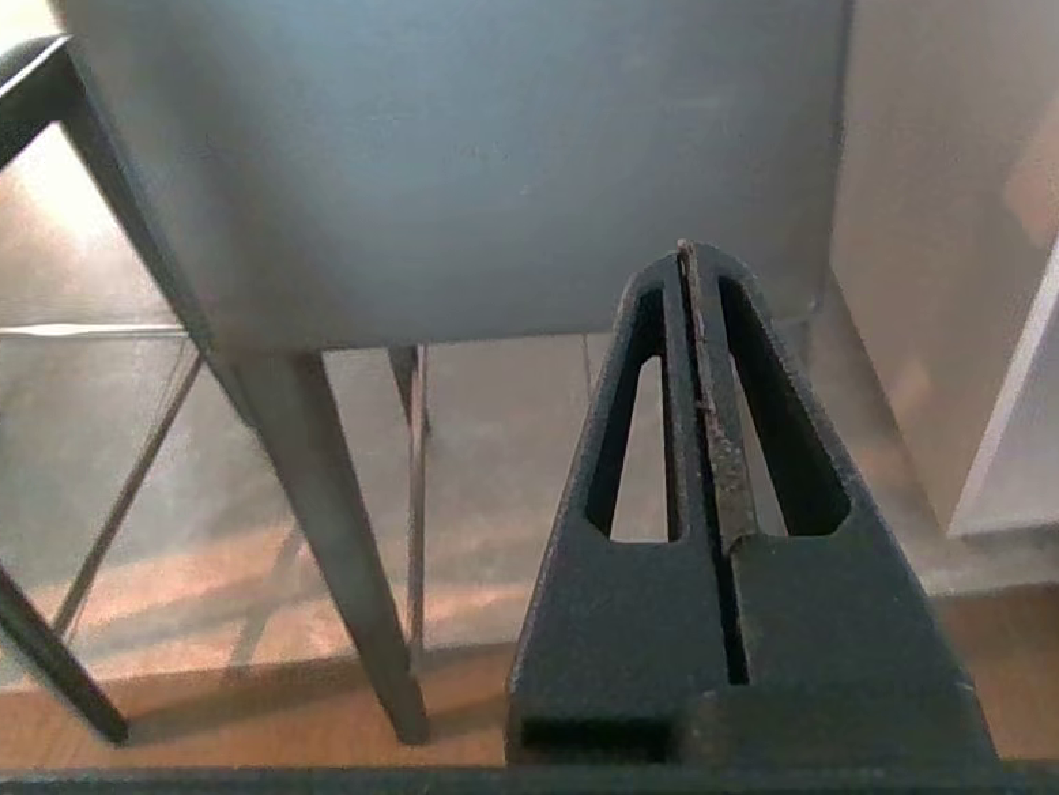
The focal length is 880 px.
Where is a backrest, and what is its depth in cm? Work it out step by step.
Position in the image: (456, 89)
Opposite edges: (109, 130), (842, 89)
Span in the image = √((842 - 109)² + (130 - 89)²) = 734 px
Actual span ≈ 35.8 cm
Distance = focal length · actual span / span in the image = 880 · 35.8 / 734 = 42.9 cm
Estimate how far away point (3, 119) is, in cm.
71.0
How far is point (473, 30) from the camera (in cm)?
40.1
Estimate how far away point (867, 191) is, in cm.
106.7
